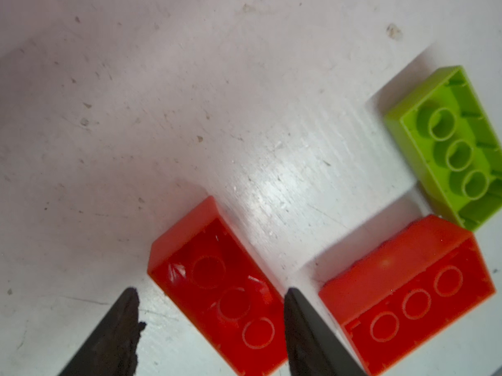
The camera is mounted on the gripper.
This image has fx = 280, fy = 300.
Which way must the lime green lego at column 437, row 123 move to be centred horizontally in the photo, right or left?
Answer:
Left
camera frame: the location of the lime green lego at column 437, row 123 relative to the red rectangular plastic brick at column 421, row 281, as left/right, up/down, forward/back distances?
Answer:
0.9 centimetres to the right, 6.2 centimetres up, 0.3 centimetres forward
